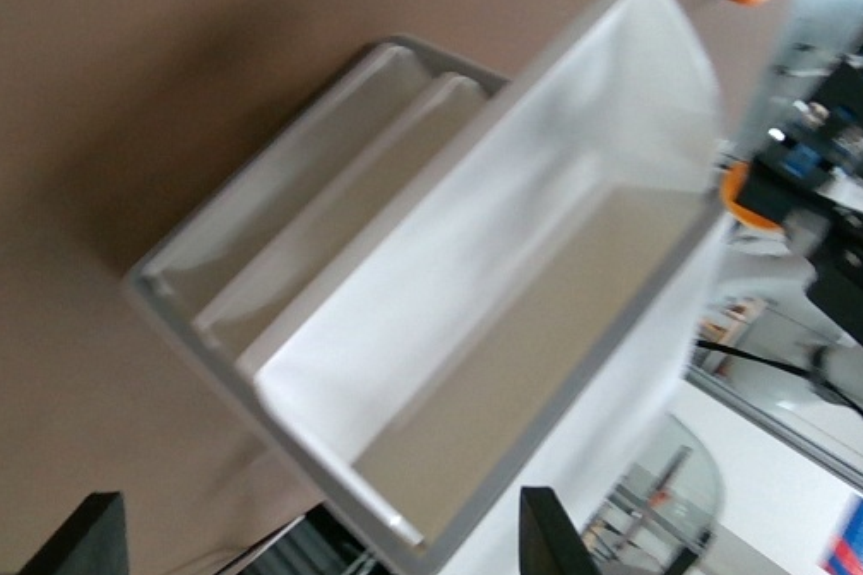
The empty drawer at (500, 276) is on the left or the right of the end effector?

Right.

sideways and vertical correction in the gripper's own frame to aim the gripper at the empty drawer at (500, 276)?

9.0 centimetres to the right and 2.6 centimetres up.

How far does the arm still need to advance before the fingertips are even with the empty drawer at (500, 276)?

~23.9 centimetres.

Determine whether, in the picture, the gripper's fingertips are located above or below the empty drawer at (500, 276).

Below.

